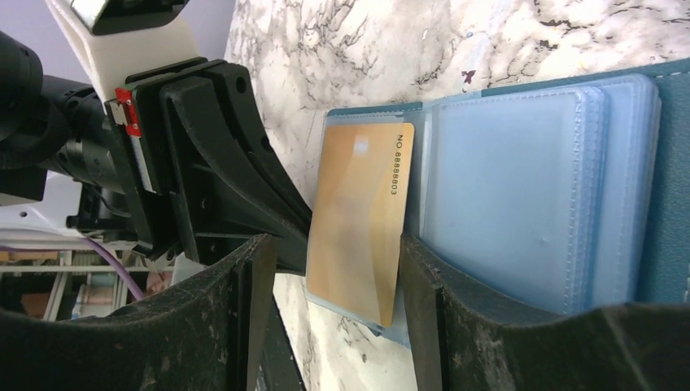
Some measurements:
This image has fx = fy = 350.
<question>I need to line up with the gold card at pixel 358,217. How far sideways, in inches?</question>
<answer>0.4 in to the right.</answer>
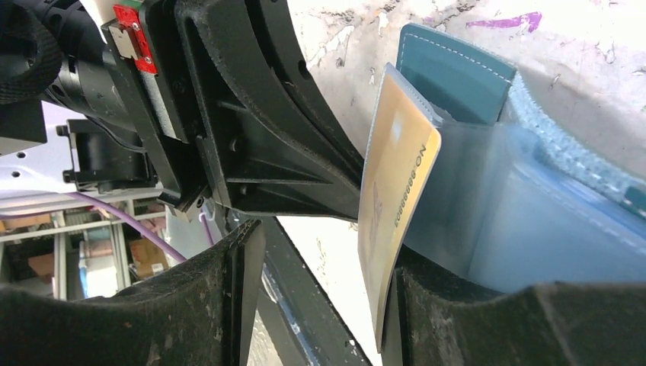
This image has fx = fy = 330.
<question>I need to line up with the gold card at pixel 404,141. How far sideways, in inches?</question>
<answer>1.1 in to the right.</answer>
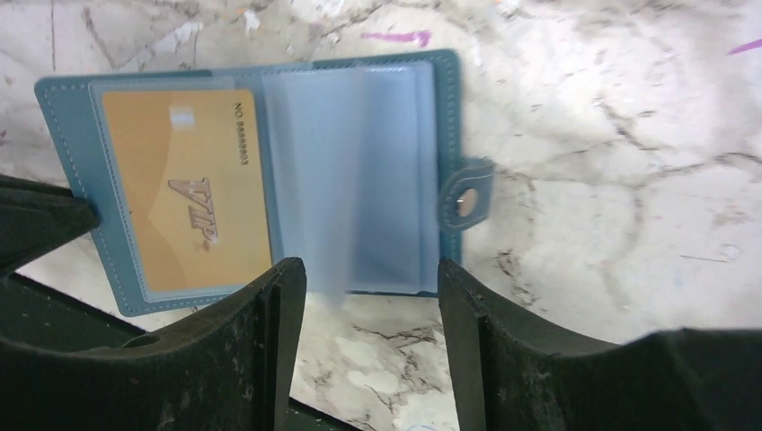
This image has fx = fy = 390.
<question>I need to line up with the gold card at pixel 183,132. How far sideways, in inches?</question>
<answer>2.8 in to the left.</answer>
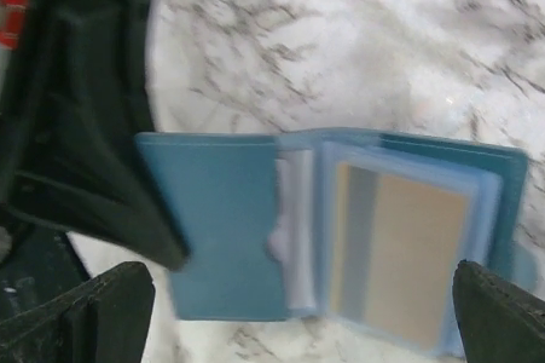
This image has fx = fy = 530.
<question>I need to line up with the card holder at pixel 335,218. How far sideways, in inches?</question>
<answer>0.5 in to the right.</answer>
